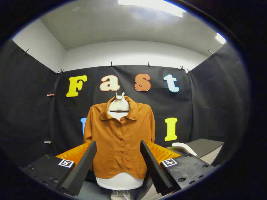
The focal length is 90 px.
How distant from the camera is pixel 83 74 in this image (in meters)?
1.003

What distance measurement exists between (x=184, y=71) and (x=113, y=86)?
1.189 metres

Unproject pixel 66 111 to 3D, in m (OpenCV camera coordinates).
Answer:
(-0.734, 0.143, 0.810)

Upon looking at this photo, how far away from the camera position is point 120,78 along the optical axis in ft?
3.525

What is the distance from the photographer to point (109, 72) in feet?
3.557

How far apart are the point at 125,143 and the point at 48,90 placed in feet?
3.538

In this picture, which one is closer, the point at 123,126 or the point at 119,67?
the point at 123,126

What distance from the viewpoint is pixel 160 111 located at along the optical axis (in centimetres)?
103.2

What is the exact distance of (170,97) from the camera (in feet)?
3.583

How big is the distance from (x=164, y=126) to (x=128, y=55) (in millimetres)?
1379

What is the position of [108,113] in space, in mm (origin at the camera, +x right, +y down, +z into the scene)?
(-145, 92, 509)

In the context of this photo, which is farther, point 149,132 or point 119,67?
point 119,67

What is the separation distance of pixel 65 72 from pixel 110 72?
2.152 feet

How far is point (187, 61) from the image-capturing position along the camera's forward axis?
158.6 cm

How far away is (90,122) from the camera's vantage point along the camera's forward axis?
496 millimetres

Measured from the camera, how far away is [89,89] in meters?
0.954
